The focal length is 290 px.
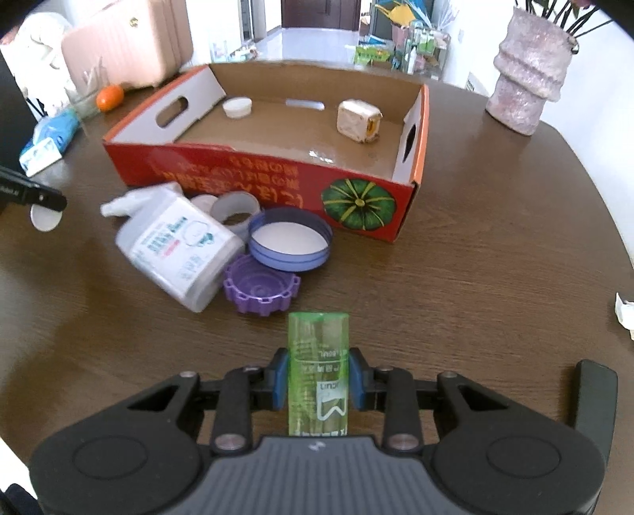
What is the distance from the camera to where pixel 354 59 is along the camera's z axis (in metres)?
2.07

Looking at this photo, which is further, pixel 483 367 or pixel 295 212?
pixel 295 212

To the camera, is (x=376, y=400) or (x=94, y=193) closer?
(x=376, y=400)

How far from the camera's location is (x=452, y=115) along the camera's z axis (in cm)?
39.5

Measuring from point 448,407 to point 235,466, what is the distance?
0.06m

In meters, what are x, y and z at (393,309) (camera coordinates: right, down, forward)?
(0.058, 0.018, 0.224)

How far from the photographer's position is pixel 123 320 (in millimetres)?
212

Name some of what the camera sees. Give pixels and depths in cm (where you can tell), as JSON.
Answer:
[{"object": "green bottle", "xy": [319, 372], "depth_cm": 12.8}, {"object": "clear jar", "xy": [178, 247]}, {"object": "blue lid", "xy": [290, 243], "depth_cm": 23.9}, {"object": "tape roll", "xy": [236, 206], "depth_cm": 25.7}, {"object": "purple cap", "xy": [262, 289], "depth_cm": 20.2}, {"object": "box", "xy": [254, 174], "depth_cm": 22.8}]

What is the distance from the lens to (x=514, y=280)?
24.1 cm

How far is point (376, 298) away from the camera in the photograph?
0.23 m

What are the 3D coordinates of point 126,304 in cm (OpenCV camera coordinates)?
(-16.9, 1.7, 21.9)

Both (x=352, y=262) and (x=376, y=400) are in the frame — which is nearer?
(x=376, y=400)

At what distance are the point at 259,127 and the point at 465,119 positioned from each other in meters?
0.34

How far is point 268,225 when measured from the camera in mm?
244

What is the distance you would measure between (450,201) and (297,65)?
0.27 metres

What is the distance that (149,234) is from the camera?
185 millimetres

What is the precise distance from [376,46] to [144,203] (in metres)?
2.78

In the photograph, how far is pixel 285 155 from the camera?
0.31 meters
